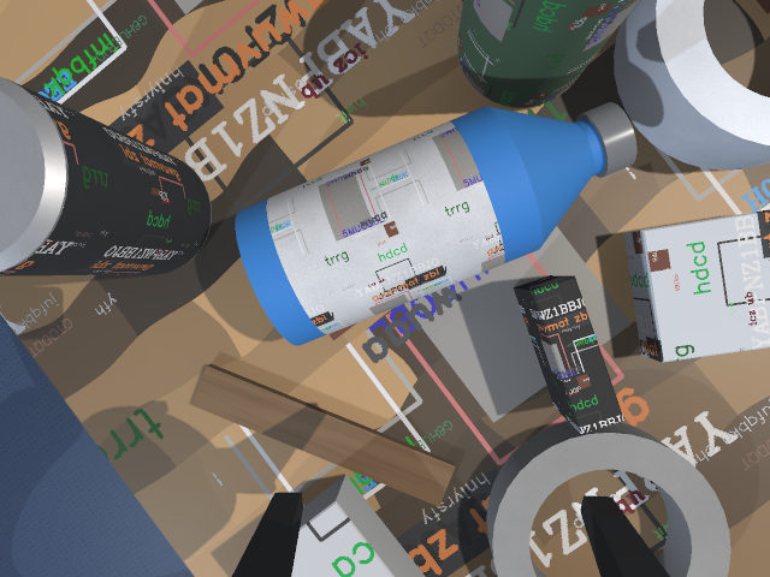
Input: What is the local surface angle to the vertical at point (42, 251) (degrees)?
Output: 1
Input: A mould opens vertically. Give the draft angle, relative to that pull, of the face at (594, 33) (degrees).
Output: 0
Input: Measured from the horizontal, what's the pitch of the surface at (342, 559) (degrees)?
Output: 0
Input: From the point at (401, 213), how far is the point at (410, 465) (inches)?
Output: 5.5
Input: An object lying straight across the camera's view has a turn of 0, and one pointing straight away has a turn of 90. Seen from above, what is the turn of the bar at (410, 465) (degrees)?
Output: 21
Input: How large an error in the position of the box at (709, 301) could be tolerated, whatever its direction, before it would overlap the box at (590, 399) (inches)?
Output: 1.2
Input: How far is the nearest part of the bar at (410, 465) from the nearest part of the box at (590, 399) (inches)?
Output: 2.4
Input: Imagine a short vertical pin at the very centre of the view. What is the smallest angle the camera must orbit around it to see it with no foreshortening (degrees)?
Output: 85
